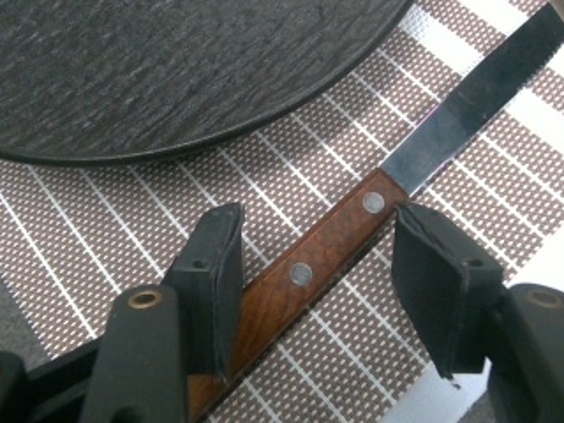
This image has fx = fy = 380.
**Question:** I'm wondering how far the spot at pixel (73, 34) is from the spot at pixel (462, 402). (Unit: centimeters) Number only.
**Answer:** 16.3

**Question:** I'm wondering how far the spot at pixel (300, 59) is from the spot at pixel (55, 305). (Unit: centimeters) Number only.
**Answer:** 10.3

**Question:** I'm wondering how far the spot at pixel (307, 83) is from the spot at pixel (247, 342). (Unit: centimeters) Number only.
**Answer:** 6.9

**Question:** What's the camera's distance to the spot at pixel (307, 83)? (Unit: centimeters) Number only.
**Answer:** 10.4

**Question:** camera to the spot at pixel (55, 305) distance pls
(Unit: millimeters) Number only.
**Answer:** 114

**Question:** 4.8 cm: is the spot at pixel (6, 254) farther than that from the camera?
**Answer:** yep

